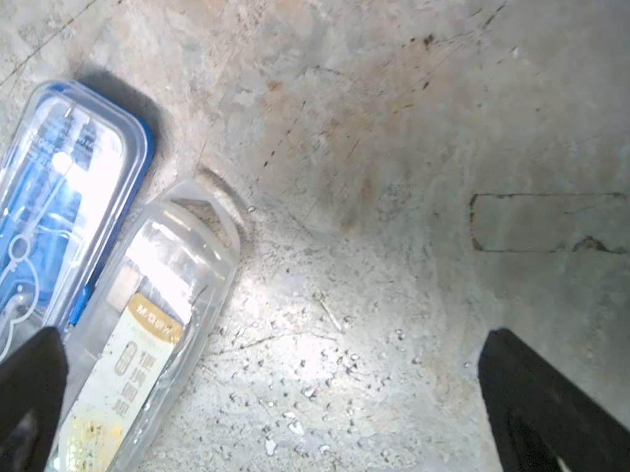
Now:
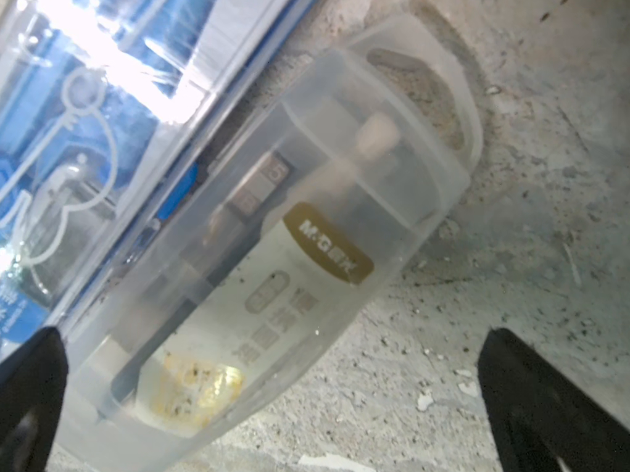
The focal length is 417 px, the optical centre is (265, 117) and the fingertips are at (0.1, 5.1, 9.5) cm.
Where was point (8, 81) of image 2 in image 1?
out of view
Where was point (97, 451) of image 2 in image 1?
out of view
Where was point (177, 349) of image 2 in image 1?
[79, 412]
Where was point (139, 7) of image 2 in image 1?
[45, 199]
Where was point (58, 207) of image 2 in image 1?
[9, 323]
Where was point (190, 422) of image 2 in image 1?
out of view
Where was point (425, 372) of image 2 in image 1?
[264, 419]
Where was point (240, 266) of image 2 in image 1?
[109, 343]
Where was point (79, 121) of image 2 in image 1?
[18, 265]
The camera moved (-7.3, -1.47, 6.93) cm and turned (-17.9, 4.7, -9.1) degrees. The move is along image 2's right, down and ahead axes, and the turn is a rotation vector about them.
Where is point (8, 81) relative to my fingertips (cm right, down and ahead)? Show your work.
In image 1: out of view, so can't triangulate
Estimated depth ≈ 9.5 cm
Right of the camera = (x - centre x) · depth / focal length = (8 - 265) · 9.5 / 417 = -5.9 cm
Down from the camera = (y - centre y) · depth / focal length = (81 - 117) · 9.5 / 417 = -0.8 cm
From the fingertips = (right, down, depth) - fingertips = (-5.9, -0.8, 9.5) - (0.1, 5.1, 9.5) = (-6.0, -5.9, 0.0) cm
Between the fingers? no
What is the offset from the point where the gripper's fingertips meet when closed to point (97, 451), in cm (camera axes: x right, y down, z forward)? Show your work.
In image 1: out of view, so can't triangulate
Estimated depth ≈ 12.9 cm
Right of the camera ≈ -5.2 cm
Down from the camera ≈ 9.7 cm
From the fingertips = (right, down, depth) - fingertips = (-5.2, 9.7, 12.9) - (0.1, 5.1, 9.5) = (-5.3, 4.6, 3.4) cm
Between the fingers? no
